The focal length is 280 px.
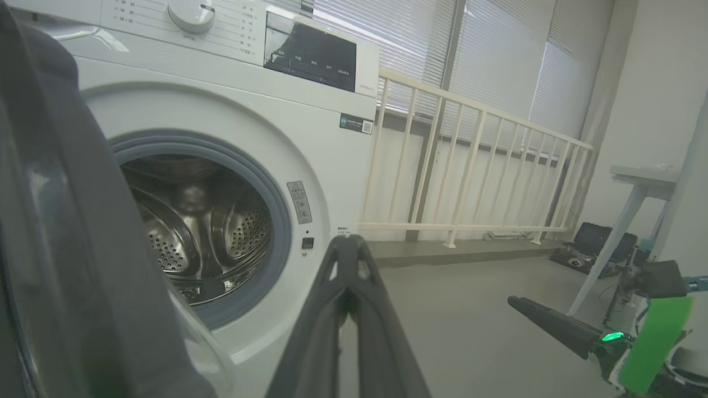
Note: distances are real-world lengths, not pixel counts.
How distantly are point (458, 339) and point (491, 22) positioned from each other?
6.421 feet

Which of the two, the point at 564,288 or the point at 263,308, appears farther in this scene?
the point at 564,288

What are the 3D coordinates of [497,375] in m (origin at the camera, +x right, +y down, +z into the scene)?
(0.466, 0.576, 0.855)

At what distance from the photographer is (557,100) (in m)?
2.234

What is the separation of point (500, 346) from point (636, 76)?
2.691 metres

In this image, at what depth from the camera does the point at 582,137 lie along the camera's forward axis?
246.6 centimetres

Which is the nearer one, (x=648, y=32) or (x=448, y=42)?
(x=448, y=42)

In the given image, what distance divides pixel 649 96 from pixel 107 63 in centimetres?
329.6

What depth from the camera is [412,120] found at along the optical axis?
166.1cm

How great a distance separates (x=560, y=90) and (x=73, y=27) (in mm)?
2848

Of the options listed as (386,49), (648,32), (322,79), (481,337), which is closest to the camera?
(322,79)

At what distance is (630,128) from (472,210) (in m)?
1.638

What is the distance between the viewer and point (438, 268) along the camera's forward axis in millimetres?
1685

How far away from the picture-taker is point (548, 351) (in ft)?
3.272

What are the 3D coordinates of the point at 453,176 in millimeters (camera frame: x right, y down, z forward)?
(653, -145, 1830)

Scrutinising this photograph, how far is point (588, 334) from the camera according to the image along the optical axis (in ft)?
0.762

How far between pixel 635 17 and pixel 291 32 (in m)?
3.339

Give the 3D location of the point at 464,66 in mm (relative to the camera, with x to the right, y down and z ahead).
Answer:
(712, -853, 1810)

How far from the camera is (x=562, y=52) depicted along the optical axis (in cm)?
215.9

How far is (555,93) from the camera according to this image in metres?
2.209

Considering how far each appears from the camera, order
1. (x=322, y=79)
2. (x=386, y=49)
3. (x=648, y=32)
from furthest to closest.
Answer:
1. (x=648, y=32)
2. (x=386, y=49)
3. (x=322, y=79)

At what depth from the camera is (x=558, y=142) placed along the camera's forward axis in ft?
7.274

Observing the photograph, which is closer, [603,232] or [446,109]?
[446,109]
